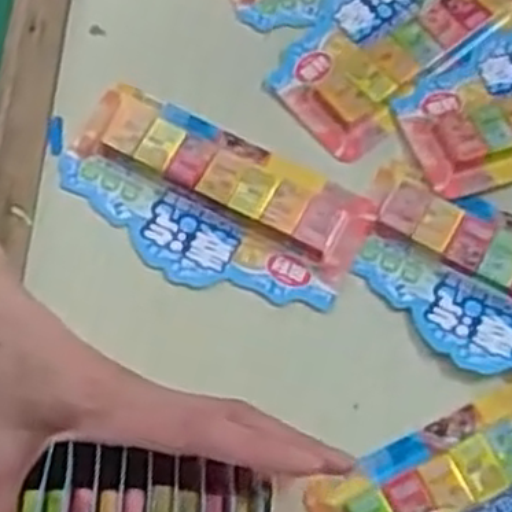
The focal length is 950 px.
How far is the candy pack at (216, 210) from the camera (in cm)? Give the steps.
Edges: (64, 152), (338, 283)
Actual span ≈ 14.3 cm
Apparent span = √((338 - 64)² + (283 - 152)²) = 304 px
Distance = focal length · actual span / apparent span = 950 · 14.3 / 304 = 44.7 cm
